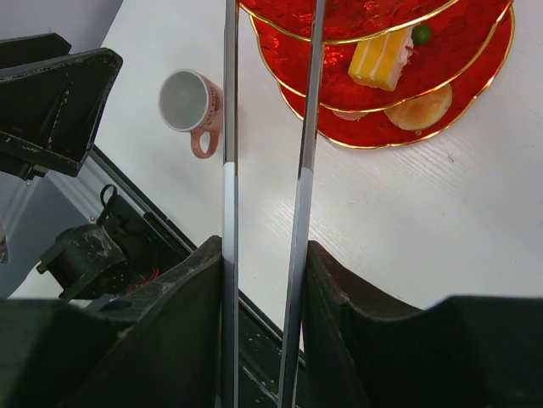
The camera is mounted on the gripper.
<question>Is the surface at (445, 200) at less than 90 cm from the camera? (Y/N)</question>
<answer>Y</answer>
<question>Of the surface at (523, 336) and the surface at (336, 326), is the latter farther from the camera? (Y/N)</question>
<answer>Y</answer>
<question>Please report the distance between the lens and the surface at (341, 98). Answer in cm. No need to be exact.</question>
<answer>27</answer>
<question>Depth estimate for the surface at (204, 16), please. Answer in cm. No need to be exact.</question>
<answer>45</answer>
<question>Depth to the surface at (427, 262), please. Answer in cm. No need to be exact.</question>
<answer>38</answer>
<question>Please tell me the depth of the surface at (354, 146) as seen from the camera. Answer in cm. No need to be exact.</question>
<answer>37</answer>
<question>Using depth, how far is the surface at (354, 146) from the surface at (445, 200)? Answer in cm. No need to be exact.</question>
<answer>12</answer>
